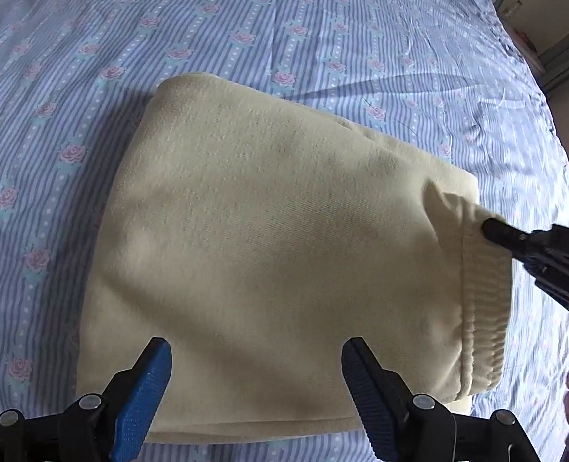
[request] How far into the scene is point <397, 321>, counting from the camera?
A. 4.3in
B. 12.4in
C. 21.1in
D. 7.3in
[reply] D. 7.3in
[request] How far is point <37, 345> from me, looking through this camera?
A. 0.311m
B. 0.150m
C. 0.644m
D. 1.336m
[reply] B. 0.150m
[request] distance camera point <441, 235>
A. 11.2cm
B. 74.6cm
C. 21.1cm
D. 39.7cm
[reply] C. 21.1cm
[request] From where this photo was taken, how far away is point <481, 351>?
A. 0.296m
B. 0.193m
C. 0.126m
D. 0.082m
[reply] B. 0.193m
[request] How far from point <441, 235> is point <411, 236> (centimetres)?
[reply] 3.1cm
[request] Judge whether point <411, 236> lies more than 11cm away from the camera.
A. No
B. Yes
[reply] B. Yes
